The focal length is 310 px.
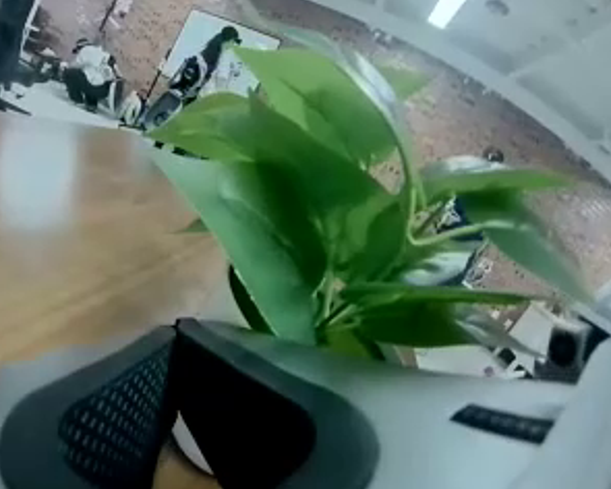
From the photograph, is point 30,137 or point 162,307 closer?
point 162,307

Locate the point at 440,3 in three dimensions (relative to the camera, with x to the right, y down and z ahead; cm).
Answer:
(131.6, -189.0, 231.9)

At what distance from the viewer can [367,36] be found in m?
3.25

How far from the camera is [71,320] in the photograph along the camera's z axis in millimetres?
142

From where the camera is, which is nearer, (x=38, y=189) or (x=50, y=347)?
(x=50, y=347)

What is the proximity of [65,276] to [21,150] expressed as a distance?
0.19m

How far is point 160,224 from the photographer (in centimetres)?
30.1

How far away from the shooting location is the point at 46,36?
2304 millimetres

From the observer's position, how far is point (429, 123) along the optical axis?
3478 millimetres

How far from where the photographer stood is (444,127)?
11.447 feet

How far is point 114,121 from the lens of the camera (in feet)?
9.28

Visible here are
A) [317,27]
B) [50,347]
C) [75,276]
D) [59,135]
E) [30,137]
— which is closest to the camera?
[50,347]

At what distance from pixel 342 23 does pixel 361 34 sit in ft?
0.79

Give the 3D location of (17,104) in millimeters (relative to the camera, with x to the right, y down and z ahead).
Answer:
(-2042, -992, 1470)

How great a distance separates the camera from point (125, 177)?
33.7cm

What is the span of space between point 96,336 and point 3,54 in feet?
7.34

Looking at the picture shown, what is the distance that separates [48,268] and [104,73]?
11.750ft
